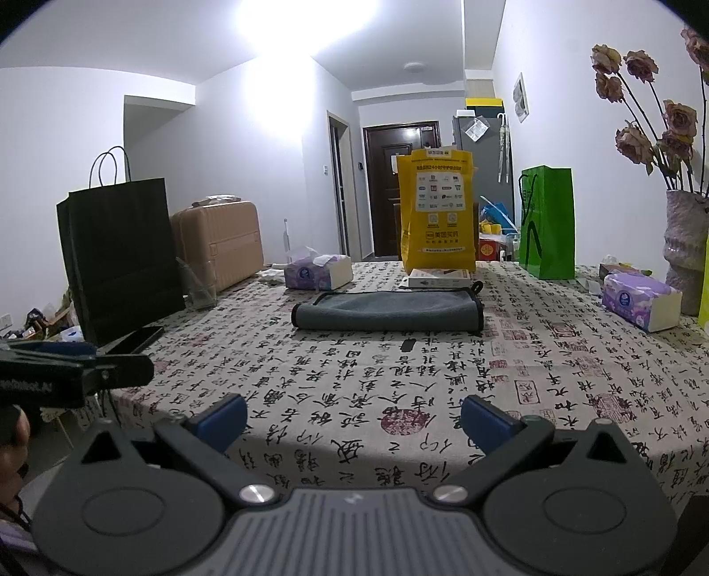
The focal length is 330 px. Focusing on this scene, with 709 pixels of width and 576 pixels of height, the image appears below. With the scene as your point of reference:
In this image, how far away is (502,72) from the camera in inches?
90.23

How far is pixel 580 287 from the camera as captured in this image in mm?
603

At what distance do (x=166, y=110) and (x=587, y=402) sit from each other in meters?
4.392

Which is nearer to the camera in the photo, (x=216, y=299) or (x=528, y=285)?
(x=528, y=285)

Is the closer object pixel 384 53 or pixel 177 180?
pixel 384 53

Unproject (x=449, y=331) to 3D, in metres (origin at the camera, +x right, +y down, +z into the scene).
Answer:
(0.135, 0.017, 0.466)

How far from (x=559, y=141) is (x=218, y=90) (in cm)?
343.6

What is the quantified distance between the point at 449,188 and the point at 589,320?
1.413ft

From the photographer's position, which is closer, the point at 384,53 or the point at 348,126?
the point at 384,53

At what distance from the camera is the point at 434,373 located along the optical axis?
1.186ft

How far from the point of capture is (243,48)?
2.346 meters

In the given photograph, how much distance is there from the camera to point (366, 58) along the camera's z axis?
118.19 inches

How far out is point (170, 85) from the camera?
2495 mm

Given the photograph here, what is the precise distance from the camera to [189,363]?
0.439m

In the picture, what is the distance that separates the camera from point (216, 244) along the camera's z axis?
772mm

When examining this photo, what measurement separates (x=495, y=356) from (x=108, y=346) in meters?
0.692

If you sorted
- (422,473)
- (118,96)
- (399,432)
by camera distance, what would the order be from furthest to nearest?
1. (118,96)
2. (399,432)
3. (422,473)

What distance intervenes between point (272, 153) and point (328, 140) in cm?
86.3

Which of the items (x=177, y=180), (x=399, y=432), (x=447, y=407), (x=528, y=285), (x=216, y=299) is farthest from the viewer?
(x=177, y=180)

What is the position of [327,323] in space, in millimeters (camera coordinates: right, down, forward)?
(-44, 6, 506)

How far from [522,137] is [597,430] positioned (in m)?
2.882

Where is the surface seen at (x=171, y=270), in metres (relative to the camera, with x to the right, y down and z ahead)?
(-0.428, -0.113, 0.675)

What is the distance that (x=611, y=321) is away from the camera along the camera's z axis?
1.398 ft
